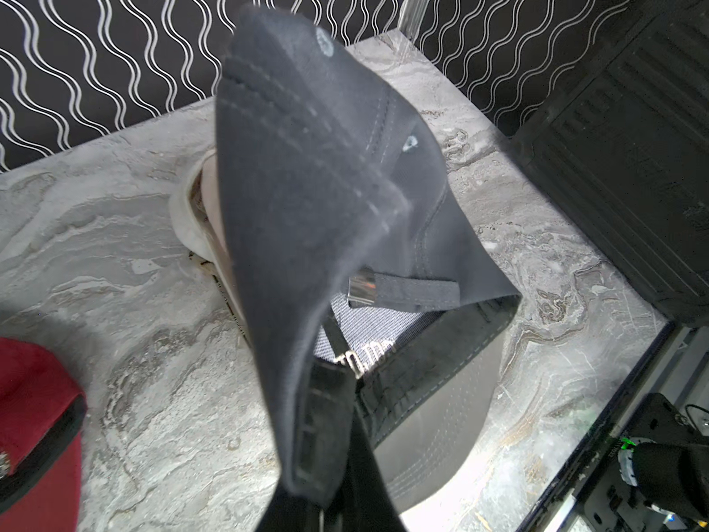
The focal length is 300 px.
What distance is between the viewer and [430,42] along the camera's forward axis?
67.7 cm

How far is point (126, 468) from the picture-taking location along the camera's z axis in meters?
0.300

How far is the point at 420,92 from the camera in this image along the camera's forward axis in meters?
0.584

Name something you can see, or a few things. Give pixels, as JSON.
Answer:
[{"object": "grey cap", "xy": [305, 206]}]

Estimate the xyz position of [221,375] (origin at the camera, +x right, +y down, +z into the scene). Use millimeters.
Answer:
(-157, 119, 346)

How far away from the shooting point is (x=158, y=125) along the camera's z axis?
44.2cm

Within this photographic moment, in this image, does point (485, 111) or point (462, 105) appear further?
point (485, 111)

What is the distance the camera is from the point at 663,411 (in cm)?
43.1

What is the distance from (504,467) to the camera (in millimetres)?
377

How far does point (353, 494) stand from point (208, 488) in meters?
0.334

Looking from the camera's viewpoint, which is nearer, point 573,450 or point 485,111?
point 573,450

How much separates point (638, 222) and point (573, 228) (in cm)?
8.6

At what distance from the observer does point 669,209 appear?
419 millimetres

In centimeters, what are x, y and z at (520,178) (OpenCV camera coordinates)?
(29.3, -14.7, 55.1)

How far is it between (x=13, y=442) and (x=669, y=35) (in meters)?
0.772

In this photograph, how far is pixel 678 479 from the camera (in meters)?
0.346

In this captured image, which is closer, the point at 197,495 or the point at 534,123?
the point at 197,495

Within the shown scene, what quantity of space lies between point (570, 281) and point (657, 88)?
250 mm
